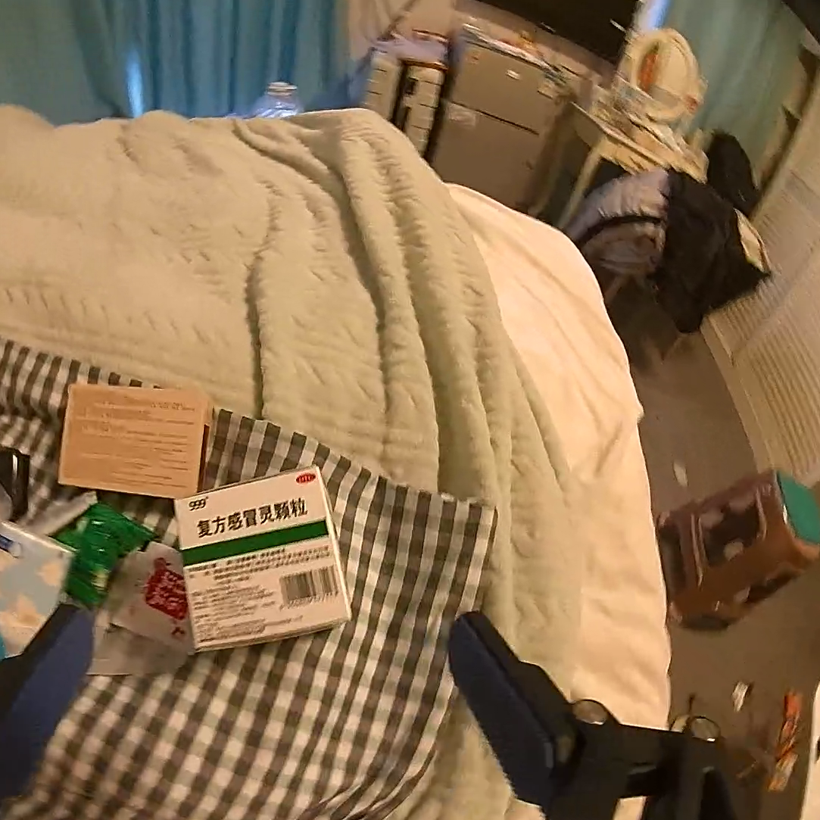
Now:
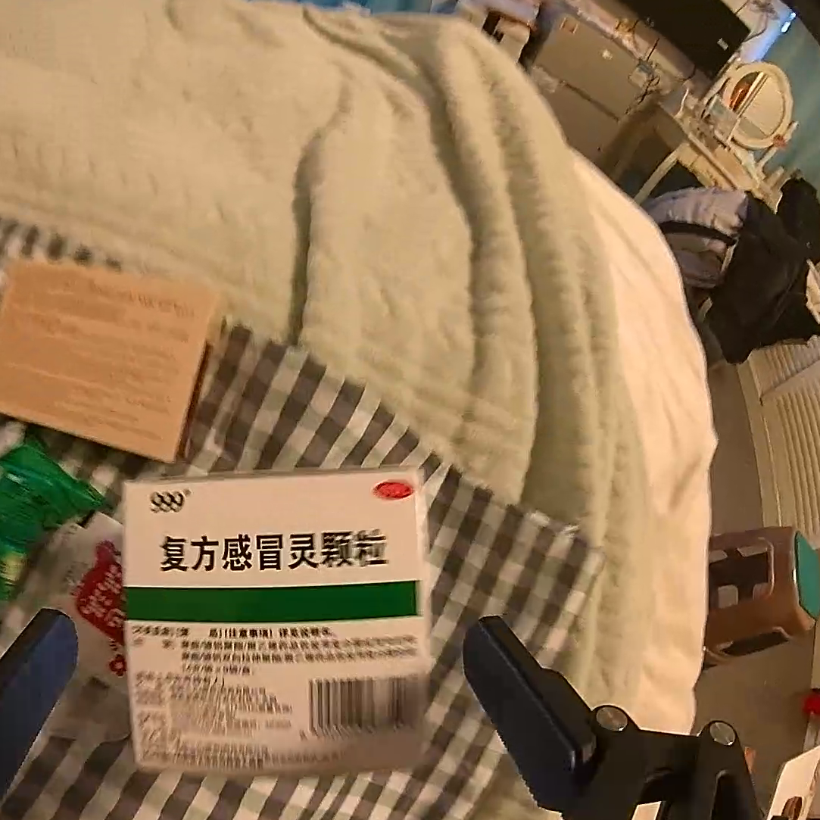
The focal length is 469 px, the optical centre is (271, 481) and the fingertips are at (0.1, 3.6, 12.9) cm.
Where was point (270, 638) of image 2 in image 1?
[257, 559]
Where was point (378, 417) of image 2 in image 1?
[320, 453]
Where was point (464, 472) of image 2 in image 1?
[389, 479]
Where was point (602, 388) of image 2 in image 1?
[493, 398]
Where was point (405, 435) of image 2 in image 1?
[340, 461]
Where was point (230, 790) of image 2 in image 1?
[262, 707]
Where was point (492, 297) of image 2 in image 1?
[393, 354]
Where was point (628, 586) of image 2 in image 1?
[546, 535]
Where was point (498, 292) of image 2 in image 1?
[398, 349]
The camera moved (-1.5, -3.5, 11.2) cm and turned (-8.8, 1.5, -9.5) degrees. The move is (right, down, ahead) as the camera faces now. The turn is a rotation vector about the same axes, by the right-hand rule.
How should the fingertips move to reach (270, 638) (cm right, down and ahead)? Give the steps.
Match in image 1: (257, 559)
Lens distortion: small
Corrected for the turn = (257, 559) rotated by (8.8, -1.5, 9.5) degrees = (238, 482)
Disparity in y = 482 − 638 = -156 px
Pixels from centre = 482 − 481 = 1 px
Depth = (focal length × move down − pixels from centre × move ahead) ÷ disparity = (469 × (-3.5) − 1 × 11.2) ÷ (-156) = (-1641.5 − 11.2) ÷ (-156) = -1652.7 ÷ (-156) = 10.6 cm
Right of the camera ≈ 0.0 cm
Down from the camera ≈ 3.7 cm
Offset = (right, down, depth) − fingertips = (0.0, 3.7, 10.6) − (0.1, 3.6, 12.9) = (-0.1, 0.1, -2.3) cm
Is that point where the fingertips would close? yes
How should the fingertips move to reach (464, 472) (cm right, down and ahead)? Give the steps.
Match in image 1: (389, 479)
Lens distortion: too large to triangulate
Depth by eye ≈ 21.5 cm
Right of the camera ≈ 9.4 cm
Down from the camera ≈ -0.4 cm
Offset = (right, down, depth) − fingertips = (9.4, -0.4, 21.5) − (0.1, 3.6, 12.9) = (9.3, -4.0, 8.6) cm
Is that point where the fingertips would close? no
